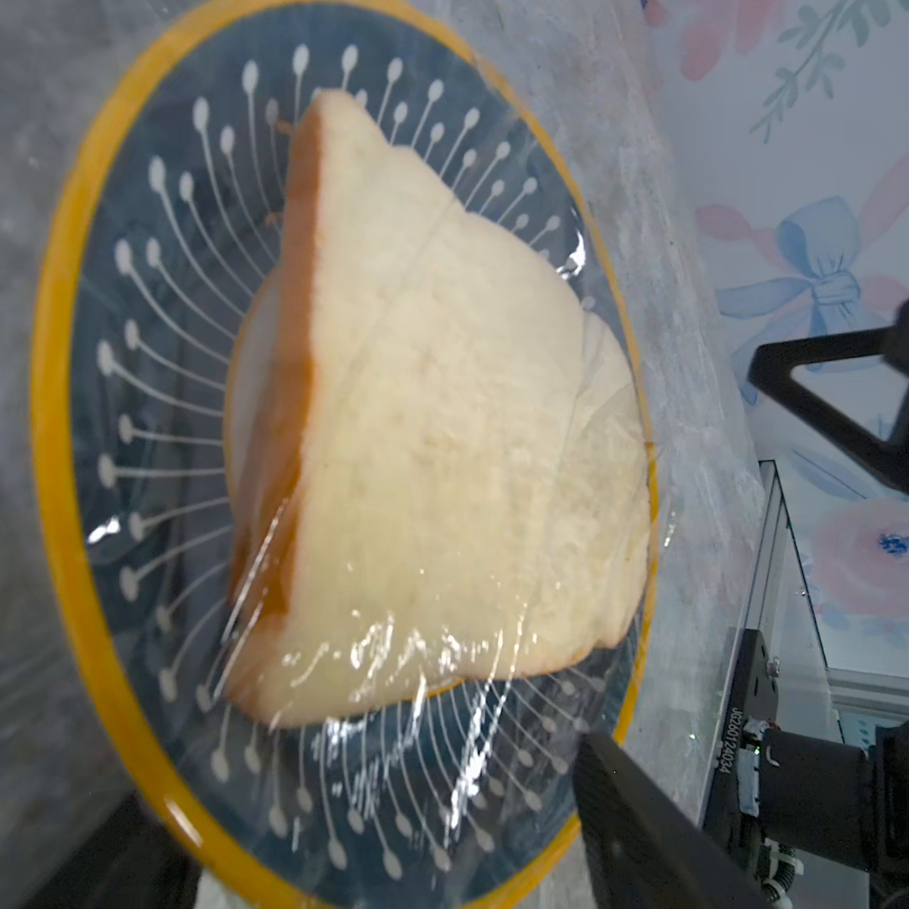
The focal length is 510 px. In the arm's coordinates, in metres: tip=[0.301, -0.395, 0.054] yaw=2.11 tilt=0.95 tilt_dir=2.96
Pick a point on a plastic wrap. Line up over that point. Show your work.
Plastic wrap: at (392, 653)
Spot straight below the gripper: (290, 708)
Offset right in the picture ≈ -0.007 m, after correcting for the viewing angle (in raw pixels, the point is right of the landing spot)
Offset up in the picture ≈ 0.018 m
Picture right, in the arm's axes = (cos(yaw), sin(yaw)) = (cos(2.11), sin(2.11)) = (-0.513, 0.858)
Picture up, in the arm's axes = (-sin(yaw), cos(yaw)) = (-0.858, -0.513)
Move = offset right · picture right + offset up · picture up = -0.007 · (-0.513, 0.858) + 0.018 · (-0.858, -0.513) = (-0.012, -0.015) m
Goal = tip + move = (0.301, -0.395) + (-0.012, -0.015) = (0.289, -0.410) m
Distance to move = √((-0.012)² + (-0.015)²) = 0.019 m
Lined up to begin with (within 0.02 m)? 0.019 < 0.02, so yes
